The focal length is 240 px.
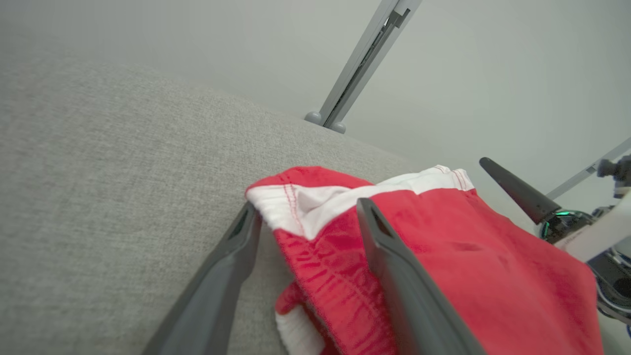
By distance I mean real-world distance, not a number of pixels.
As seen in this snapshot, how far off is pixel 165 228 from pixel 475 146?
854mm

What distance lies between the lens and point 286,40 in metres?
0.466

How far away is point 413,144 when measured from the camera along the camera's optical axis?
2.299 ft

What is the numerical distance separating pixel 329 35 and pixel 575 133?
2.828 ft

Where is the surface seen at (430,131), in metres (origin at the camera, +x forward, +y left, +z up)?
(0.673, -0.319, 0.158)

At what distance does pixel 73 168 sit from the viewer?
0.100 metres

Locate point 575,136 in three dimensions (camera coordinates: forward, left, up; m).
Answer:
(0.753, -0.846, 0.169)

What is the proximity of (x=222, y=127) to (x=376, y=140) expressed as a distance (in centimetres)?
55.8

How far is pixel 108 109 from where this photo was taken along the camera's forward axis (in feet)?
0.444

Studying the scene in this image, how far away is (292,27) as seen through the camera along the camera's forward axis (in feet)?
1.480

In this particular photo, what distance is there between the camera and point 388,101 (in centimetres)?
59.2

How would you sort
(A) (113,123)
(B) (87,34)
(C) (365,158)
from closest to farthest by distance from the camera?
(A) (113,123)
(C) (365,158)
(B) (87,34)

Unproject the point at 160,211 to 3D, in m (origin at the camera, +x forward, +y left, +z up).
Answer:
(0.105, 0.069, -0.010)

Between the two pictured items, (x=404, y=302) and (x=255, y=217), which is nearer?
(x=404, y=302)

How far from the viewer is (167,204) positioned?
0.110 metres

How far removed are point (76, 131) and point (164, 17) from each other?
1.407 ft

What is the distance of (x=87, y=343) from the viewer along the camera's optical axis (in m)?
0.067

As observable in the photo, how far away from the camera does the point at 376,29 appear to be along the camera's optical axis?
47.7cm

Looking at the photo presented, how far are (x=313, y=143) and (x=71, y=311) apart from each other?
0.187m

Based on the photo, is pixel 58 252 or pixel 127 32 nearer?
pixel 58 252

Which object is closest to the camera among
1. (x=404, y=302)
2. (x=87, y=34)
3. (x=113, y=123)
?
(x=404, y=302)

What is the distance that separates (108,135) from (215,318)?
119 millimetres

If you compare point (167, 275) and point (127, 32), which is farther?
point (127, 32)
